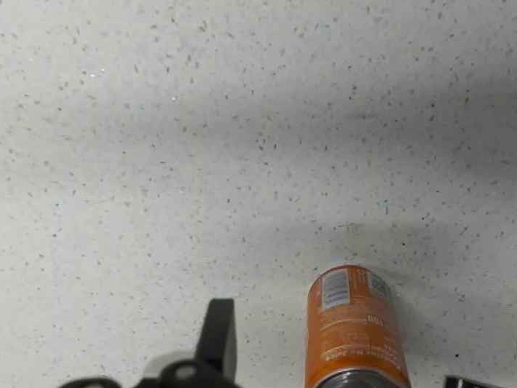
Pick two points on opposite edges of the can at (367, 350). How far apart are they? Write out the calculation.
Actual size ~ 5.1 cm
Edge pixels: (306, 350), (401, 350)
Size in the image = 401 - 306 = 95 px
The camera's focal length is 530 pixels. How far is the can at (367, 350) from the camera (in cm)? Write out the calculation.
Depth = focal length * actual size / size in the image = 530 * 5.1 / 95 = 28.5 cm
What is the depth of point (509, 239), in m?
0.34
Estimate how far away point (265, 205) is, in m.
0.34
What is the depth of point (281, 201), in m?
0.33
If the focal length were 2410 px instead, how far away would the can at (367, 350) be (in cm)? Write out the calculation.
Depth = focal length * actual size / size in the image = 2410 * 5.1 / 95 = 129.4 cm
